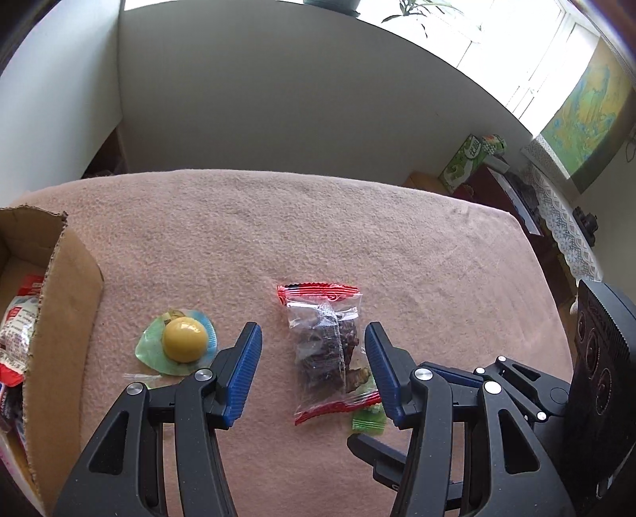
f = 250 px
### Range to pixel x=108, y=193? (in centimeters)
I'd say 16 cm.

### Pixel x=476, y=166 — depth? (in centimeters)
Looks like 69 cm.

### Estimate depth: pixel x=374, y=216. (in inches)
The camera is 9 in from pixel x=374, y=216.

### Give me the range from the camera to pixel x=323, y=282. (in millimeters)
That's 178 mm.

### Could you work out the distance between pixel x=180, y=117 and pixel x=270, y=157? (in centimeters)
It comes to 30 cm.

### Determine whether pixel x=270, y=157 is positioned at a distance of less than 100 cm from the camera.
Yes

